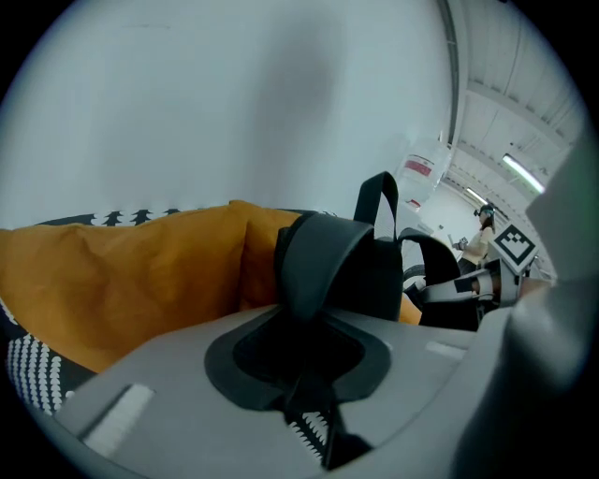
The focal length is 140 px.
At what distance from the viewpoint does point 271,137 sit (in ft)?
1.003

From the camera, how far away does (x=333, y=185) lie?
0.558 m

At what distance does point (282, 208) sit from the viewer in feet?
1.546

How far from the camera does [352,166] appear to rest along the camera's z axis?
55.6cm

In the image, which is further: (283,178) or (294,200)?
(294,200)

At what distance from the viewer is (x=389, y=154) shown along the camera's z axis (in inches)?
26.64

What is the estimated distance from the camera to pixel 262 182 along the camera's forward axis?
0.371m

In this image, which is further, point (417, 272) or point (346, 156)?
point (417, 272)

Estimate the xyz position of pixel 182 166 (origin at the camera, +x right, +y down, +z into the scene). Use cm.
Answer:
(-24.3, -15.0, 22.7)

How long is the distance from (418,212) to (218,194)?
1041mm

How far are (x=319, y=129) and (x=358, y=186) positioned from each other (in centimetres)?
41.0

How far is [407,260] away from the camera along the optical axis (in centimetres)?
162.4

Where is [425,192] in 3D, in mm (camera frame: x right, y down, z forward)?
(807, -296, 696)

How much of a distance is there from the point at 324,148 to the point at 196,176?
386mm

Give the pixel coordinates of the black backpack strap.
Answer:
[323,267]

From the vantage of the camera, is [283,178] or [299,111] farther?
[283,178]

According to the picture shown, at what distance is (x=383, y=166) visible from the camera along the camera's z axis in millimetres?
705

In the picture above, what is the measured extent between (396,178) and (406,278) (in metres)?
0.702

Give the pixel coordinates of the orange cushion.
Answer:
[131, 280]
